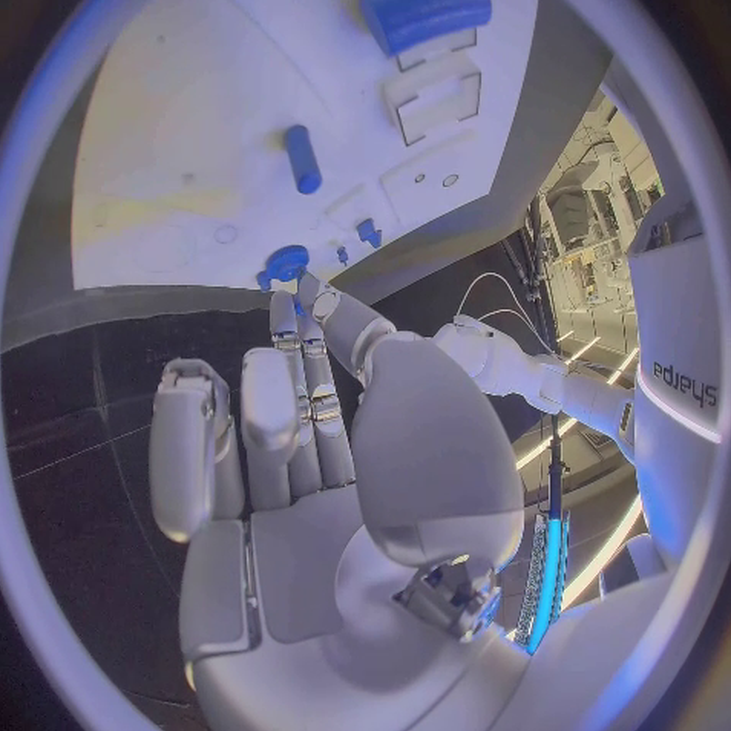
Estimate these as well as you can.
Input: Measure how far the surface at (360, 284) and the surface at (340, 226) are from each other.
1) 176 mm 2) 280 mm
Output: 2)
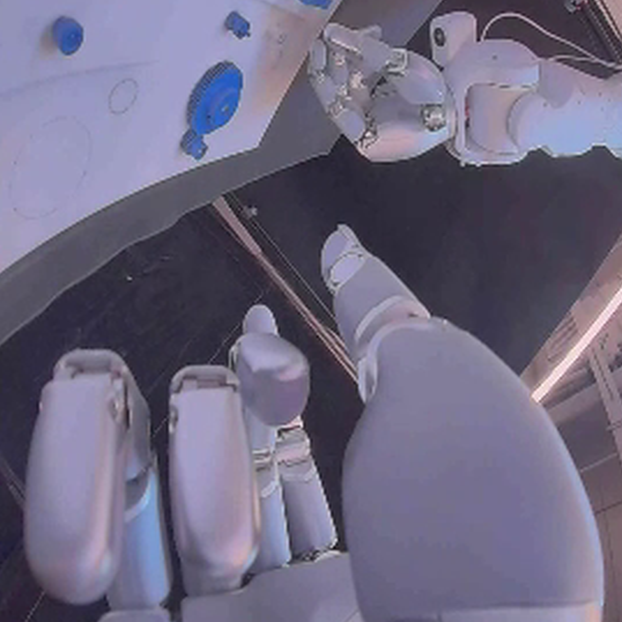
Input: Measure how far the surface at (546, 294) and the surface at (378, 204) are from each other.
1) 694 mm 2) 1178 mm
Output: 1)
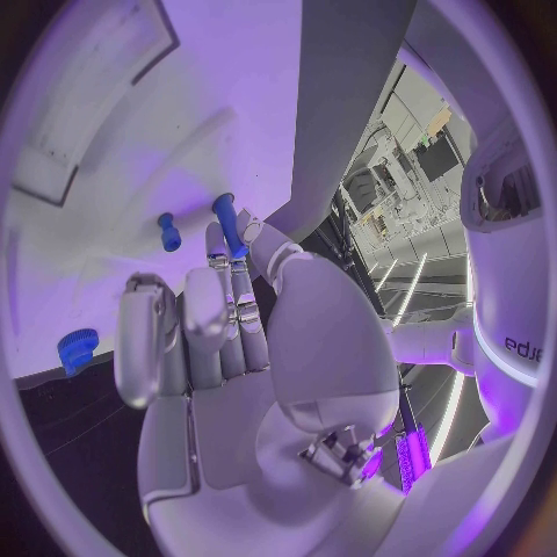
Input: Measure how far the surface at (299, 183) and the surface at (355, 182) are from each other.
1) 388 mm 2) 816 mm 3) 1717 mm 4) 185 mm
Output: 3)
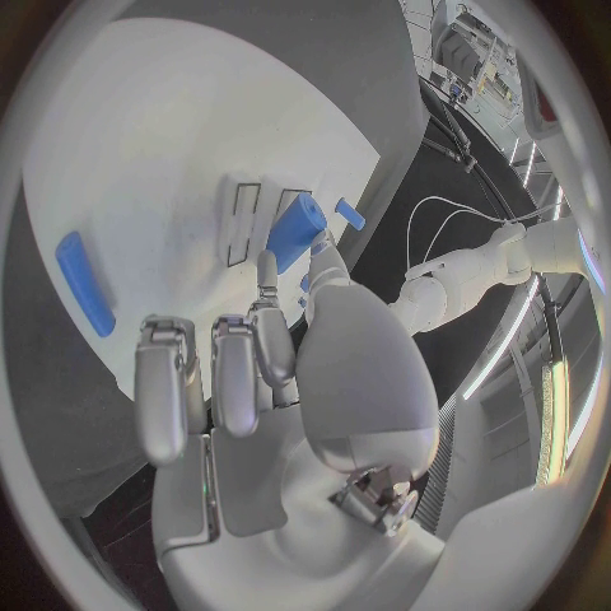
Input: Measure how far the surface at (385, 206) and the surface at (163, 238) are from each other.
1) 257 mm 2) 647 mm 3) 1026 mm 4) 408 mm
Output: 2)
